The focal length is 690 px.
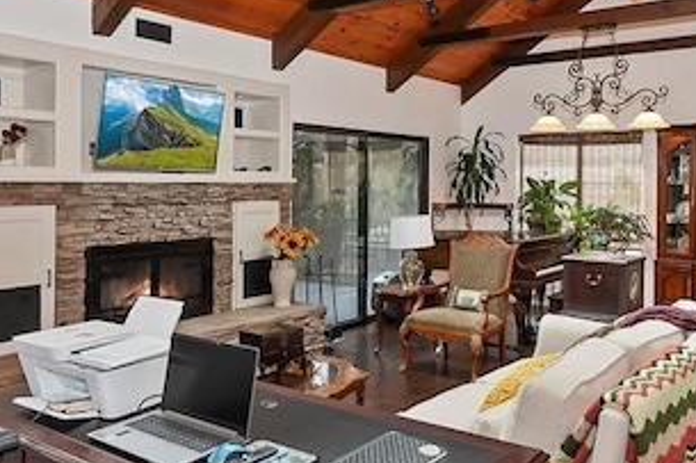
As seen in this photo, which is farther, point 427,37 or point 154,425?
point 427,37

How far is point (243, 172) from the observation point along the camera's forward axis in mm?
5788

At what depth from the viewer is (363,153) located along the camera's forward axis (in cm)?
728

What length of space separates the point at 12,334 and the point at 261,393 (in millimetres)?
2483

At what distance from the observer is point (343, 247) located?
23.7ft

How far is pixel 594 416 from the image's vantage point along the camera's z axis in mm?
2185

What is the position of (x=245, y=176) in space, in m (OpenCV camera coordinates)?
(-0.85, -0.47, 5.74)

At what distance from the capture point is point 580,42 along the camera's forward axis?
7.73 m

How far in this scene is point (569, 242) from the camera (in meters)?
7.09

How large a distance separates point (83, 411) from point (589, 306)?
15.6 ft

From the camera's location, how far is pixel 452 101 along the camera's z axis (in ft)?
27.9

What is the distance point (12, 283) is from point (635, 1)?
634 cm

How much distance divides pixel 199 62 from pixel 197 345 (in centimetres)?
368

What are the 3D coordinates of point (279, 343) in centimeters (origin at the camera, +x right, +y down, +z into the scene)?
(-40, 64, 416)

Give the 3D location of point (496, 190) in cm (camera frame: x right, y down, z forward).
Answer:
(185, -53, 848)

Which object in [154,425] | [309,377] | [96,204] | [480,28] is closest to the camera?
[154,425]

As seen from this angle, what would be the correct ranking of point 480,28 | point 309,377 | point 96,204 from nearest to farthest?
point 309,377 < point 96,204 < point 480,28

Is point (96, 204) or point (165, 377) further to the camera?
point (96, 204)

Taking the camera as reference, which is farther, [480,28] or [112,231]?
[480,28]

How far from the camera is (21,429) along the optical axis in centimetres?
215

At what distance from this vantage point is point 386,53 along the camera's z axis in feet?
23.1

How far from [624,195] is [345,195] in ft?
10.4

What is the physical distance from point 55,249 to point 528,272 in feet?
13.1
